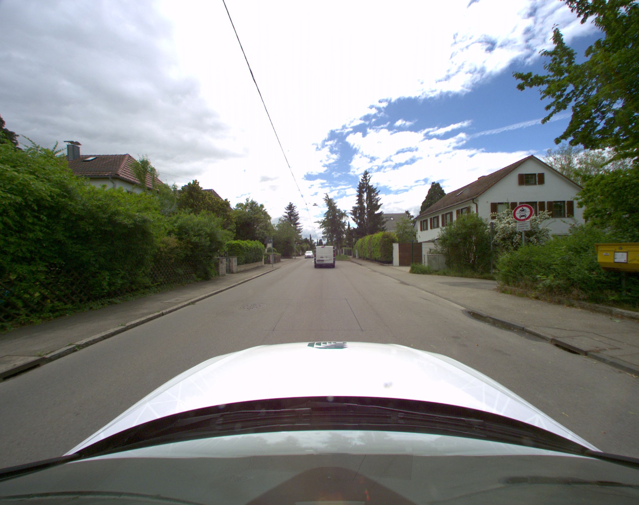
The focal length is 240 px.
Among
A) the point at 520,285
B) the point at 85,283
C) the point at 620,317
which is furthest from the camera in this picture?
the point at 520,285

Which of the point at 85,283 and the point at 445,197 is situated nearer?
the point at 85,283

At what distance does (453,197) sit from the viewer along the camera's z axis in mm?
28521

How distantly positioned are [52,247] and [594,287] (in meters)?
12.5

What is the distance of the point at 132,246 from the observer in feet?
25.8

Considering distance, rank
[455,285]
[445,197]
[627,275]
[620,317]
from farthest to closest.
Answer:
[445,197] → [455,285] → [627,275] → [620,317]

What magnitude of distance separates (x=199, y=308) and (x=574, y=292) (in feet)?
31.3

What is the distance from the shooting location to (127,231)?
7.34m

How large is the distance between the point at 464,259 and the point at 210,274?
14415 mm

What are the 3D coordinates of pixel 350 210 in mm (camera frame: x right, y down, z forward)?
(5193, -7627, 45900)

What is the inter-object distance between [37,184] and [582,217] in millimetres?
12696

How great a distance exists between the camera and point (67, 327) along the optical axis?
4820 mm

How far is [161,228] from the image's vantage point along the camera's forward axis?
927 cm

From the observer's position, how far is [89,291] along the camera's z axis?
6596 millimetres

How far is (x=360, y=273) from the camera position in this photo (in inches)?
638

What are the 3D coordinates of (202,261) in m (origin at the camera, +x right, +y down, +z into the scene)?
(-6.15, 0.54, 12.11)

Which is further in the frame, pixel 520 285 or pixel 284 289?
pixel 284 289

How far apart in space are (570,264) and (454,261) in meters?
8.17

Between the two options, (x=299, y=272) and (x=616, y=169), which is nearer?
(x=616, y=169)

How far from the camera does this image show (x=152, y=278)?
30.5 ft

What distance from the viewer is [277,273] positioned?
58.1 feet

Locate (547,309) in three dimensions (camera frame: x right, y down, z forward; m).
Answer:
(5.08, 1.31, 5.43)

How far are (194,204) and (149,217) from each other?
16647 millimetres
